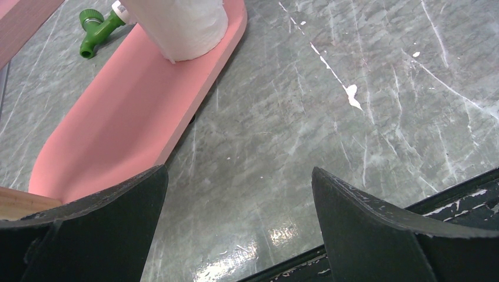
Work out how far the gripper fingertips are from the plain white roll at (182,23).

Approximately 0.208 meters

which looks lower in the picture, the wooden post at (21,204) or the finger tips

The wooden post at (21,204)

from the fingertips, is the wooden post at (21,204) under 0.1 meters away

No

